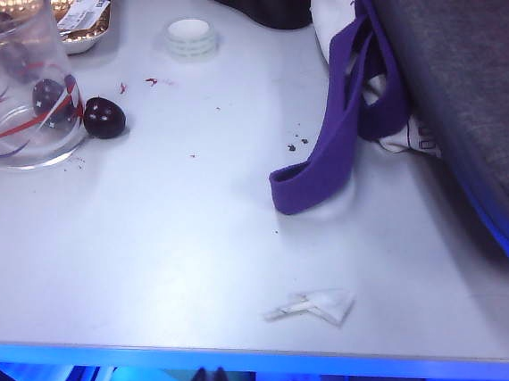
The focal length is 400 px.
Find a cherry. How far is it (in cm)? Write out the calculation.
Pixel: (104, 118)
Endpoints: (84, 117), (125, 117)
Size in pixels = 125 - 84 = 41 px
Actual size ≈ 2.7 cm
Depth = focal length * actual size / size in pixels = 400 * 2.7 / 41 = 26.3 cm
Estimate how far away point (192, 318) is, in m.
0.204
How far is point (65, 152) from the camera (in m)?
0.278
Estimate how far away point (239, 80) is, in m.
0.341
